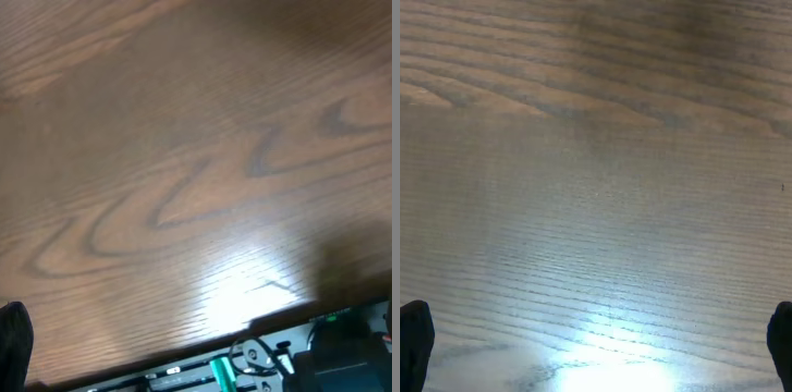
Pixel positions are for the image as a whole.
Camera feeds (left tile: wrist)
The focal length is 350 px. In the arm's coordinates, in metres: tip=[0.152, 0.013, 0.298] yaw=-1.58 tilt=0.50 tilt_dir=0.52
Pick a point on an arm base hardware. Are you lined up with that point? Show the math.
Arm base hardware: pixel (344, 354)
Spot straight below the gripper: (274, 225)
Error right in the picture ≈ 0.058 m
Error up in the picture ≈ -0.078 m
Picture right, in the arm's axes = (cos(yaw), sin(yaw)) = (cos(-1.58), sin(-1.58)) = (-0.009, -1.000)
Picture up, in the arm's axes = (-sin(yaw), cos(yaw)) = (1.000, -0.009)
Move = error right × picture right + error up × picture up = 0.058 × (-0.009, -1.000) + (-0.078) × (1.000, -0.009) = (-0.079, -0.057) m
Goal = tip + move = (0.152, 0.013) + (-0.079, -0.057) = (0.073, -0.044) m
Length of the move = √((-0.079)² + (-0.057)²) = 0.097 m
Lined up (within 0.02 m)? 0.097 ≥ 0.02, so no
